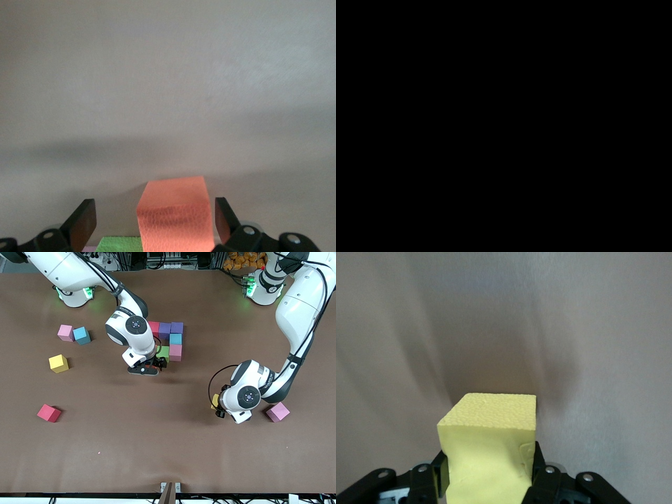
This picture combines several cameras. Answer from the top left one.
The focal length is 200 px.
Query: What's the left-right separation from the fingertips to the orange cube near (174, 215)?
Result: Right: 1.5 centimeters
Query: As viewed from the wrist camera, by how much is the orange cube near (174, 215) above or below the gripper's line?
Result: Down: 0.9 centimeters
